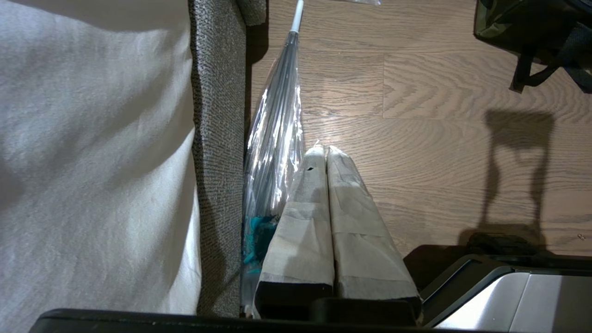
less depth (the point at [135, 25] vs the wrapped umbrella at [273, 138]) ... point at [135, 25]
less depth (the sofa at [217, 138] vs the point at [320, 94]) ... sofa at [217, 138]
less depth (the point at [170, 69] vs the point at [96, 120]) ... point at [96, 120]
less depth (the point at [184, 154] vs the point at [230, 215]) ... point at [184, 154]
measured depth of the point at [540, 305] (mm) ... 381
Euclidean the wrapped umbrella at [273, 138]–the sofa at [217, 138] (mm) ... 238
